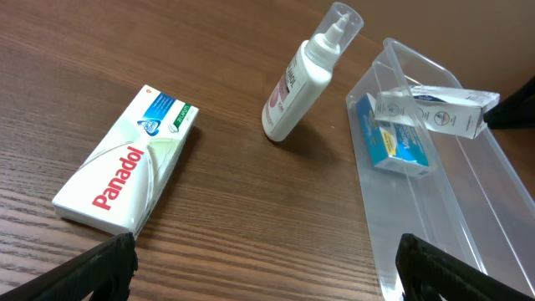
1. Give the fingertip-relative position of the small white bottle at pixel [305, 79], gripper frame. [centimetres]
Right 3.2cm; up 2.4cm; forward 16.6cm.
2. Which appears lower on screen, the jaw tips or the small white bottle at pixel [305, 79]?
The jaw tips.
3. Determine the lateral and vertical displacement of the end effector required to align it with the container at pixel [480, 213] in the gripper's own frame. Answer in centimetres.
Right 23.5cm; down 12.1cm.
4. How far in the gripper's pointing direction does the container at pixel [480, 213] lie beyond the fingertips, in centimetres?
Approximately 16.6cm.
